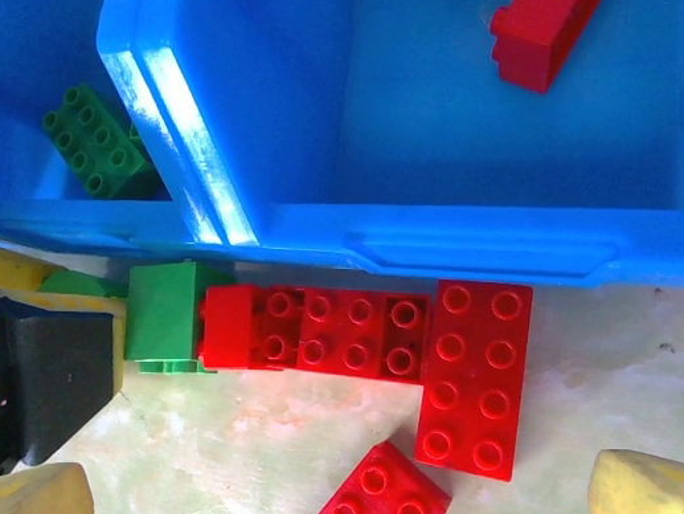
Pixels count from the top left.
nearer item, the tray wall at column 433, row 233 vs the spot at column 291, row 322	tray wall at column 433, row 233
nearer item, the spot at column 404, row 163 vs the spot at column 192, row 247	spot at column 192, row 247
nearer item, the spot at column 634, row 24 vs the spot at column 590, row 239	spot at column 590, row 239
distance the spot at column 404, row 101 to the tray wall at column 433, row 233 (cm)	9.0
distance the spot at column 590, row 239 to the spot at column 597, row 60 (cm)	9.8
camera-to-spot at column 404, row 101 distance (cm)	21.9
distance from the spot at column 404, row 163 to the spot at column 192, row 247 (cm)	9.1
